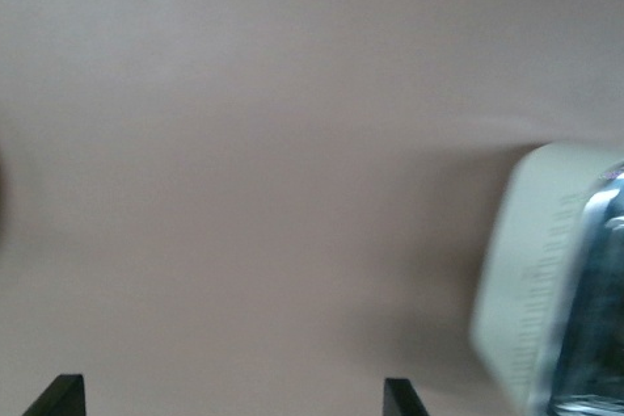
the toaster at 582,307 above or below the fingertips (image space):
above
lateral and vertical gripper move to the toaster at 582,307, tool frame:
right by 0.245 m, then down by 0.042 m
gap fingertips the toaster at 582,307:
0.323 m
